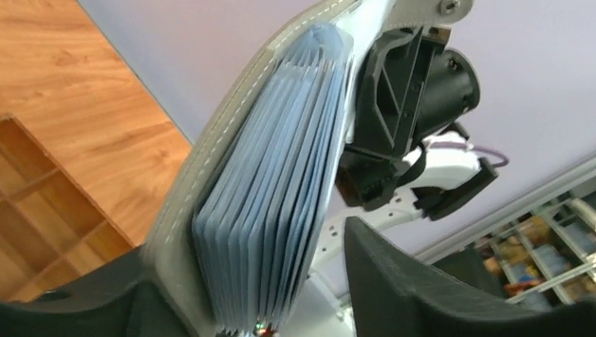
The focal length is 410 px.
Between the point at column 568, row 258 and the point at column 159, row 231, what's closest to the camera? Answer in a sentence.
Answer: The point at column 159, row 231 sits closer.
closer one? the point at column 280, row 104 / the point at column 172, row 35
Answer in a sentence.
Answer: That would be the point at column 280, row 104.
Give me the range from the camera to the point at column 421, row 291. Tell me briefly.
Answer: About 7.8 centimetres from the camera.
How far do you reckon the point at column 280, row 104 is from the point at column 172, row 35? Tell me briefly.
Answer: Somewhere around 87.2 centimetres.
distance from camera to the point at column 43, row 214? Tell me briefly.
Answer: Roughly 47.4 centimetres from the viewpoint.
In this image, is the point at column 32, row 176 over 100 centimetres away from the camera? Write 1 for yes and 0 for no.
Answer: 0
